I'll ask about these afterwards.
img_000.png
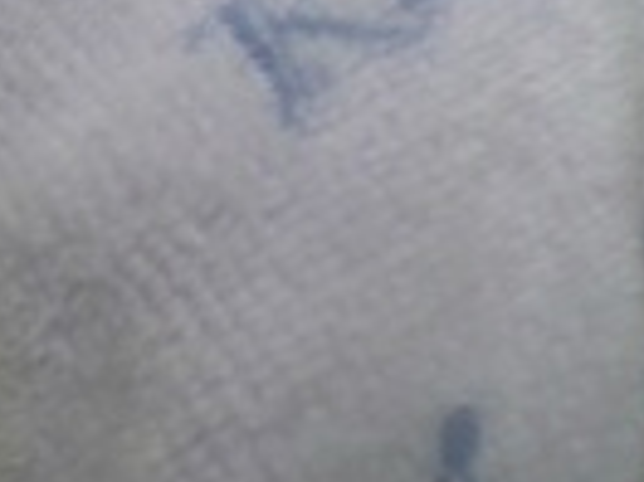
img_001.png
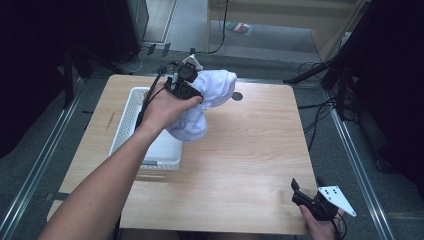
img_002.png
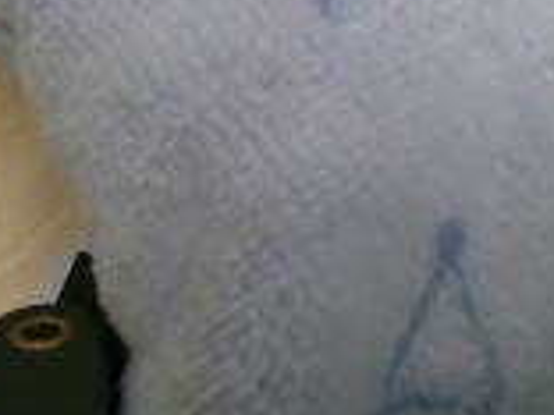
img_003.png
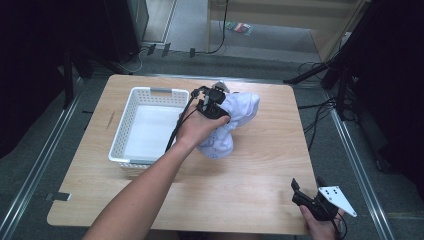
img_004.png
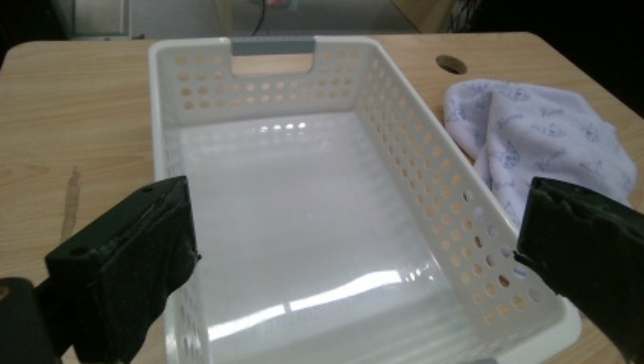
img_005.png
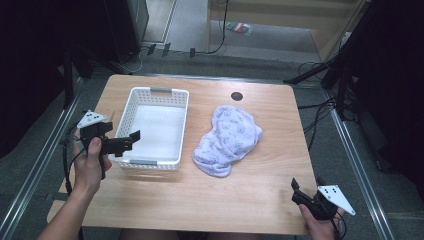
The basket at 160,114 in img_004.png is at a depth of twenty-two centimetres.
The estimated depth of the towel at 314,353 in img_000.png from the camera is six centimetres.
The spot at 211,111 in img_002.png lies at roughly seven centimetres from the camera.
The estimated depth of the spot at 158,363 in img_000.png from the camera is six centimetres.
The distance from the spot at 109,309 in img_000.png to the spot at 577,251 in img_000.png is three centimetres.
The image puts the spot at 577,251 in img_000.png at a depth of seven centimetres.
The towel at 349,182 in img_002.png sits six centimetres from the camera.
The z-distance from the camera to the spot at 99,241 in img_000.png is seven centimetres.
